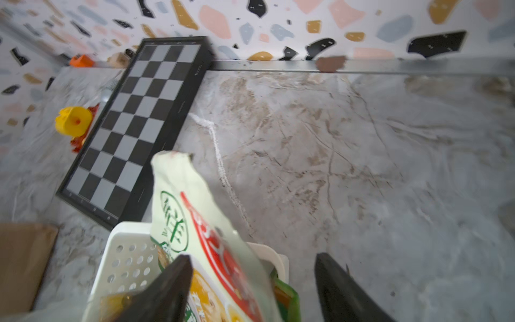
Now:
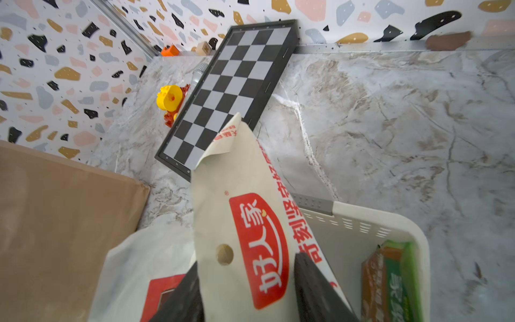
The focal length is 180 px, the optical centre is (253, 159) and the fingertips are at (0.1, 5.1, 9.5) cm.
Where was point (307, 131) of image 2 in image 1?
[220, 151]
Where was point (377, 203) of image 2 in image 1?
[277, 220]
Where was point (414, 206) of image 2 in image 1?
[304, 218]
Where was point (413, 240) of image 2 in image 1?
[276, 267]
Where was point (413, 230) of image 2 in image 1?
[273, 258]
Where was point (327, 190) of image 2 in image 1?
[237, 211]
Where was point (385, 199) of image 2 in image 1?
[283, 215]
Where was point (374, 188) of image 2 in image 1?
[275, 205]
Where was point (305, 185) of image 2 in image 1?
[218, 207]
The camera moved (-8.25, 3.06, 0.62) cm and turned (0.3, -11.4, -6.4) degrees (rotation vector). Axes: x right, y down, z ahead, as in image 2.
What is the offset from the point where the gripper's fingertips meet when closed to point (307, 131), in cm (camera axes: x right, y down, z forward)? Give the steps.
In image 1: (220, 151)
Lens distortion: small
Without the rotation = (220, 151) rotated by (-0.3, 11.4, 6.4) degrees = (257, 150)
Shift in x = 257 − 307 = -50 px
Pixels from centre = 257 − 253 = 4 px
Depth = (focal length × move right − pixels from centre × move ahead) / shift = (180 × (-8.25) − 4 × 0.62) / (-50) = (-1485 − 2.48) / (-50) = -1487.48 / (-50) = 29.7 cm
Right of the camera ≈ 8.8 cm
Down from the camera ≈ -4.4 cm
Offset = (right, down, depth) − fingertips = (8.8, -4.4, 29.7) − (0.1, 5.1, 9.5) = (8.7, -9.5, 20.2) cm
Would closing now pinch that exact spot? no
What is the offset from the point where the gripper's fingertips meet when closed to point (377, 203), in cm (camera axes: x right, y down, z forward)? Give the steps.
In image 1: (277, 220)
Lens distortion: small
Without the rotation = (277, 220) rotated by (-0.3, 11.4, 6.4) degrees = (307, 228)
Shift in x = 307 − 377 = -70 px
Pixels from centre = 307 − 253 = 54 px
Depth = (focal length × move right − pixels from centre × move ahead) / shift = (180 × (-8.25) − 54 × 0.62) / (-70) = (-1485 − 33.48) / (-70) = -1518.48 / (-70) = 21.7 cm
Right of the camera ≈ 15.0 cm
Down from the camera ≈ 4.9 cm
Offset = (right, down, depth) − fingertips = (15.0, 4.9, 21.7) − (0.1, 5.1, 9.5) = (14.9, -0.2, 12.2) cm
Would closing now pinch that exact spot? no
